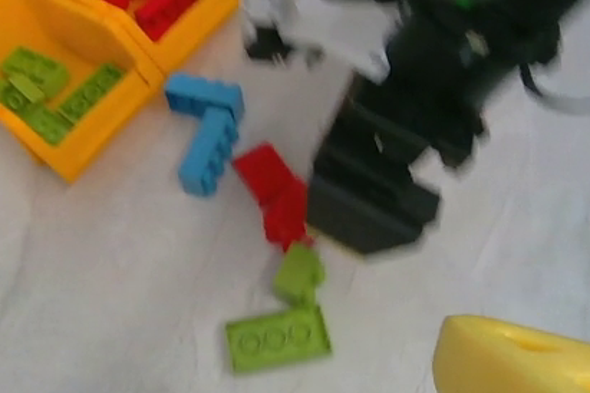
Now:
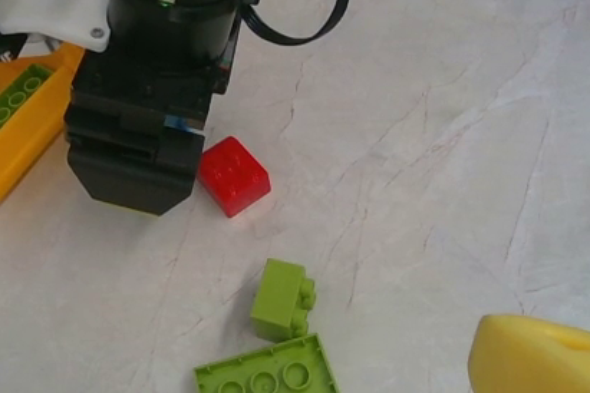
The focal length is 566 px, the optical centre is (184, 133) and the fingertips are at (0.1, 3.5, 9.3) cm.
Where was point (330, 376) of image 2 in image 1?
[327, 337]
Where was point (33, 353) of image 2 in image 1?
[101, 300]
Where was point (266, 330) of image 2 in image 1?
[282, 298]
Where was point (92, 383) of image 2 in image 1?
[146, 326]
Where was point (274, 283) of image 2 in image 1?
[293, 264]
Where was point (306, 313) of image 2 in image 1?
[315, 289]
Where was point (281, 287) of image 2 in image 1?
[298, 268]
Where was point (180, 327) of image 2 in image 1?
[216, 290]
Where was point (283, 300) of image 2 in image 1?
[298, 277]
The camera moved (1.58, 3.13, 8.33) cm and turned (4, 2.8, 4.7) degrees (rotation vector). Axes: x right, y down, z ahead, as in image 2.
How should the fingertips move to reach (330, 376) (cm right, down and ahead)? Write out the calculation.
Match in image 1: (327, 337)
Lens distortion: small, but the point shifts too little to triangulate reliably
Depth by eye ≈ 25.9 cm
Right of the camera = (x − centre x) × depth ÷ focal length = (330 − 184) × 25.9 ÷ 566 = 6.7 cm
Down from the camera = (y − centre y) × depth ÷ focal length = (376 − 133) × 25.9 ÷ 566 = 11.1 cm
Offset = (right, down, depth) − fingertips = (6.7, 11.1, 25.9) − (0.1, 3.5, 9.3) = (6.6, 7.6, 16.6) cm
Between the fingers? no
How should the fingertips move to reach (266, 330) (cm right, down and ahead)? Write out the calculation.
Match in image 1: (282, 298)
Lens distortion: small
Without the rotation = (282, 298) rotated by (-4, -2.8, -4.7) degrees = (271, 333)
Disparity in x = 271 − 266 = 5 px, too small to triangulate
Depth by eye ≈ 27.7 cm
Right of the camera = (x − centre x) × depth ÷ focal length = (266 − 184) × 27.7 ÷ 566 = 4.0 cm
Down from the camera = (y − centre y) × depth ÷ focal length = (330 − 133) × 27.7 ÷ 566 = 9.6 cm
Offset = (right, down, depth) − fingertips = (4.0, 9.6, 27.7) − (0.1, 3.5, 9.3) = (3.9, 6.1, 18.4) cm
Between the fingers? no
